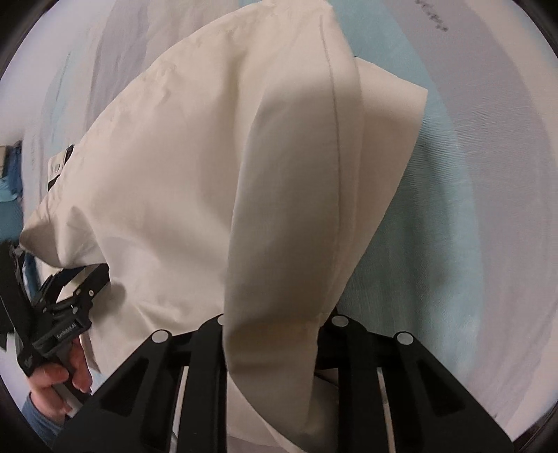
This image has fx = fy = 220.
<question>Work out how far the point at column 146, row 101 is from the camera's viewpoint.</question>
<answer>13.5 centimetres</answer>
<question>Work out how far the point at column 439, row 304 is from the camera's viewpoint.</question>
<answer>9.8 centimetres</answer>
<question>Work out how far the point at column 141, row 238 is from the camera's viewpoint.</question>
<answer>14.3 centimetres</answer>
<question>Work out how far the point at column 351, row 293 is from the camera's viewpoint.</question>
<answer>11.4 centimetres</answer>
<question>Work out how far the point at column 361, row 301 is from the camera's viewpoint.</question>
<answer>11.3 centimetres</answer>
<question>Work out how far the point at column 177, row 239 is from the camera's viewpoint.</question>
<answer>13.6 centimetres</answer>
